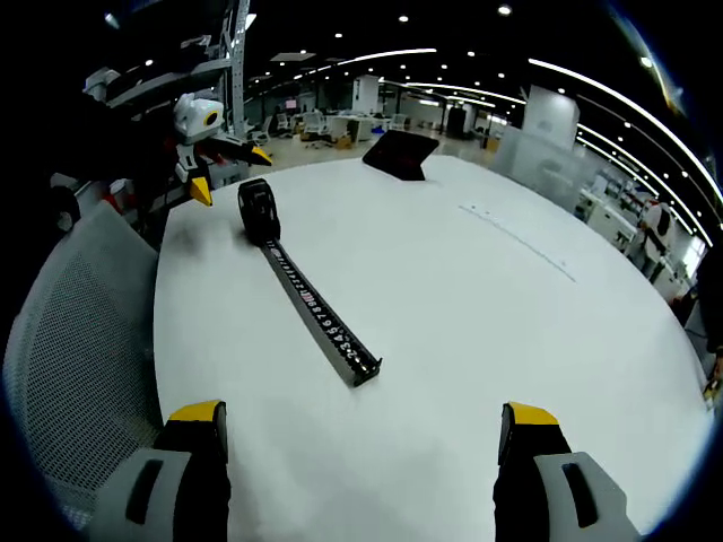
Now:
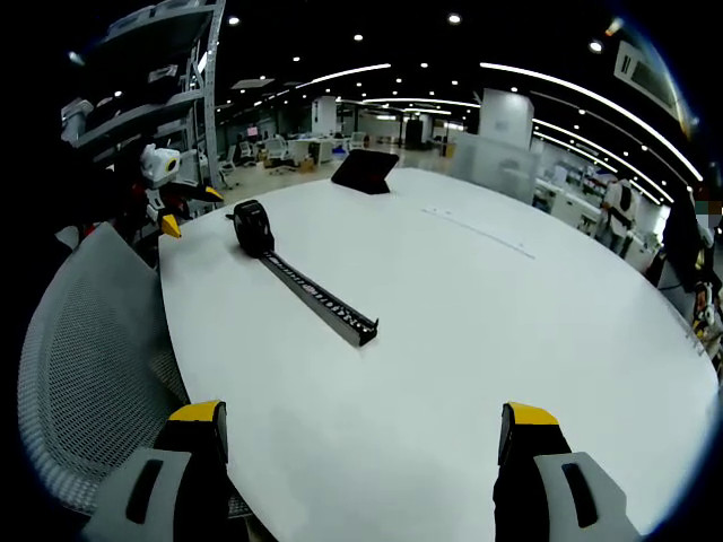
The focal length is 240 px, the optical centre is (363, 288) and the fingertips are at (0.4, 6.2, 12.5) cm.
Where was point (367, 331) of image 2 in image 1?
[367, 369]
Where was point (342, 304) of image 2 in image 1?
[343, 326]
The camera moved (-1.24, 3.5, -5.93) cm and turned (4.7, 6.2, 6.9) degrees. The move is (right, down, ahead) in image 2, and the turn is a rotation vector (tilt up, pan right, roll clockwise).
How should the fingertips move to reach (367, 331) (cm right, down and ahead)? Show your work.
Same point in image 1: (367, 369)
Lens distortion: small
With the camera's turn undone = (367, 369) rotated by (-4.7, -6.2, -6.9) degrees = (352, 392)
Shift in y = 392 - 331 = 61 px
Pixels from centre = 392 - 288 = 104 px
Depth = (focal length × move down - pixels from centre × move ahead) / shift = (240 × 3.5 - 104 × (-5.93)) / 61 = (840 - (-616.72)) / 61 = 1456.72 / 61 = 23.9 cm
Right of the camera = (x - centre x) × depth / focal length = (367 - 363) × 23.9 / 240 = 0.4 cm
Down from the camera = (y - centre y) × depth / focal length = (331 - 288) × 23.9 / 240 = 4.3 cm
From the fingertips = (right, down, depth) - fingertips = (0.4, 4.3, 23.9) - (0.4, 6.2, 12.5) = (0.0, -1.9, 11.4) cm
Would closing now pinch that exact spot? no
